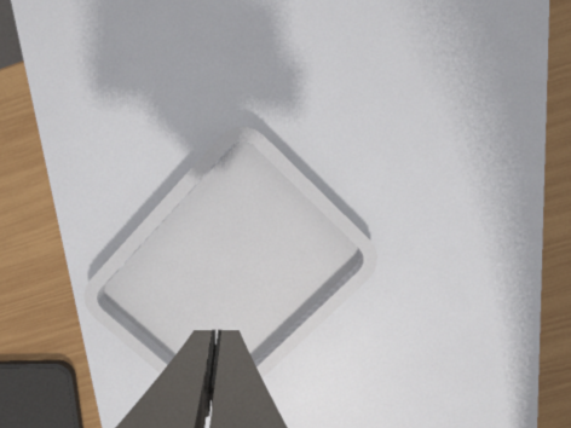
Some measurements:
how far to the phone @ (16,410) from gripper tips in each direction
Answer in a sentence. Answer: The move that takes the tool tip to the phone @ (16,410), in its own frame, is 15.0 cm left, 11.8 cm down and 7.4 cm forward.
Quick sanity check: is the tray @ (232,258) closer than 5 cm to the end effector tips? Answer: No.
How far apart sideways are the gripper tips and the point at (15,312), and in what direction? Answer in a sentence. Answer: The TCP must translate sideways to align with the point at (15,312), by 14.7 cm left.
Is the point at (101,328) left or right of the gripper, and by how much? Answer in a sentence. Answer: The off-center distance of the point at (101,328) from the gripper centerline is 8.8 cm left.
